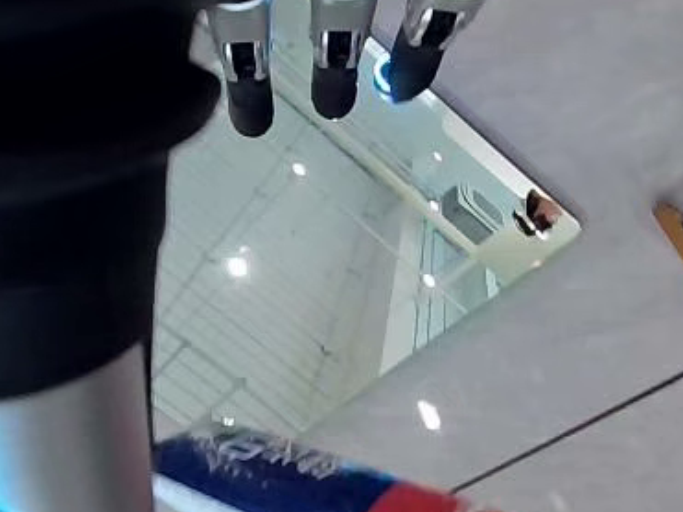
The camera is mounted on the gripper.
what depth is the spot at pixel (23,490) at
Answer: The camera is 0.063 m from the spot at pixel (23,490).
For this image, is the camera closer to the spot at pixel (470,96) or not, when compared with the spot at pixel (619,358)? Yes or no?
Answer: Yes
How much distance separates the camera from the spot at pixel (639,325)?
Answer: Roughly 0.731 m from the viewpoint.
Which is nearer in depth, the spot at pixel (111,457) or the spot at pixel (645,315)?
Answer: Should be the spot at pixel (111,457).
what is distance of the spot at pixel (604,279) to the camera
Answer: 0.715 m or so.
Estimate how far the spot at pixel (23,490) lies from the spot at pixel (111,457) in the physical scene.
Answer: Close to 0.011 m.
